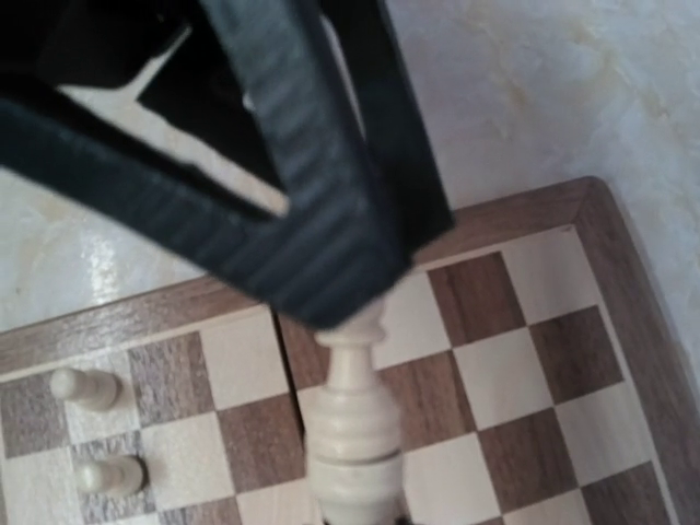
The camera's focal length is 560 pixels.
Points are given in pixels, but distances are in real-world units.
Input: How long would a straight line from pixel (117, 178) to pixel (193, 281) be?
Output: It's about 14.6 centimeters.
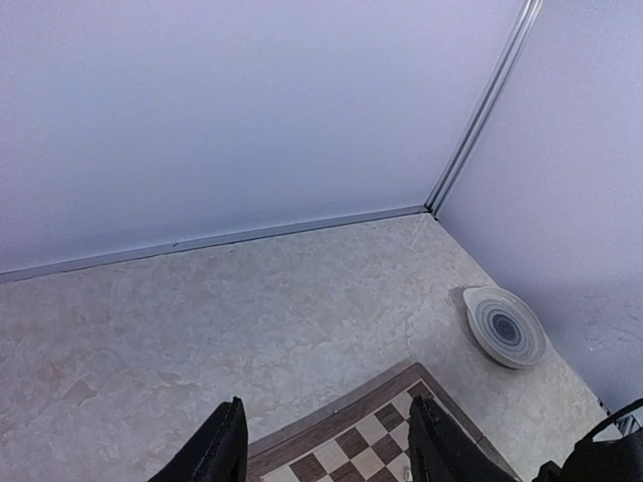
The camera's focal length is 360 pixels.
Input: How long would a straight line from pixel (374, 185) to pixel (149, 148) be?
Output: It's about 46.2 centimeters.
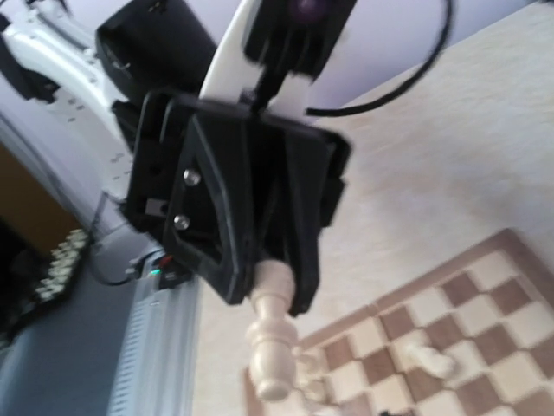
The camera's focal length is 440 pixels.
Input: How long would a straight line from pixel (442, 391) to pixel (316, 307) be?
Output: It's about 18.8 centimeters.
